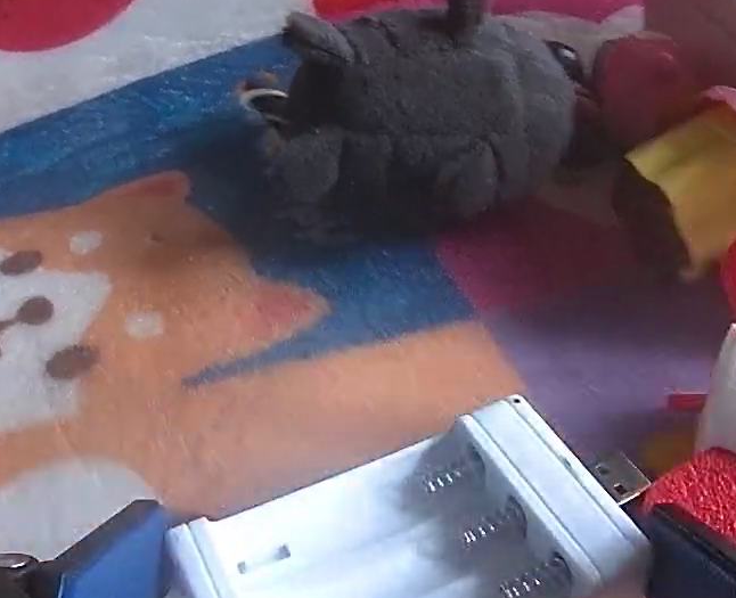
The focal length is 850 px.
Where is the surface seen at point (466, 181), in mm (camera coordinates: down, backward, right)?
(-33, -238, 28)

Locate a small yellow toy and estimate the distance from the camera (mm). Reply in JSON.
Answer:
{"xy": [709, 185], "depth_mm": 220}

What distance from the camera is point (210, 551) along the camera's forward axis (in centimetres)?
13.3

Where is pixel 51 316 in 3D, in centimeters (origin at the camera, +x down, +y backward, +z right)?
(0.5, -25.5, -9.9)

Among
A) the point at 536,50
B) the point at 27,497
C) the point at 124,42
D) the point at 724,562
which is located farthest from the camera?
the point at 124,42

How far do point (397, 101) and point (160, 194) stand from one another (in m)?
0.114

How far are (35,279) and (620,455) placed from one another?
19.4cm

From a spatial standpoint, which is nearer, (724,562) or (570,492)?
(724,562)

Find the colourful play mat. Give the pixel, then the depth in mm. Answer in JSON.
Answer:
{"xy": [82, 287], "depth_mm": 268}

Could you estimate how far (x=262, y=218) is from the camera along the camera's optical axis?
292 millimetres

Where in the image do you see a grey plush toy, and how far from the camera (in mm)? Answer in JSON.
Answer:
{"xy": [413, 133], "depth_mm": 240}

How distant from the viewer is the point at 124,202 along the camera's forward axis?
0.309 m

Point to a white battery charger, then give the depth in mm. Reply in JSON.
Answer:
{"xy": [401, 572], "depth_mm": 128}

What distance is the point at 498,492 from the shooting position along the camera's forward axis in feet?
0.450

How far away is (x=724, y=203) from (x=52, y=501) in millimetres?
192

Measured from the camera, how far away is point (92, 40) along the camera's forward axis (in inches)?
13.93

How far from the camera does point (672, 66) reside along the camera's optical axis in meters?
0.274

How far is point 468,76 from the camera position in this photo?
240mm

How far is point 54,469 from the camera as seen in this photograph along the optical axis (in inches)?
8.01

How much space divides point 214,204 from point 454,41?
0.108 metres

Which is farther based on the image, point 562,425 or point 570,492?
point 562,425
